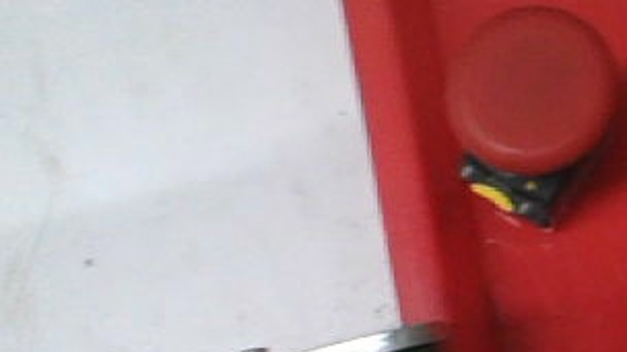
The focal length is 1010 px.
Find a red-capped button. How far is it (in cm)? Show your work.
Pixel: (533, 81)
Endpoints: (446, 91), (613, 91)
Size in the image = 613 - 446 = 167 px
True size ≈ 3.7 cm
Depth = focal length * true size / size in the image = 1010 * 3.7 / 167 = 22.4 cm
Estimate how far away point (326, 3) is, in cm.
31.7
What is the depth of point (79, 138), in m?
0.319
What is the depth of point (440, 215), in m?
0.277
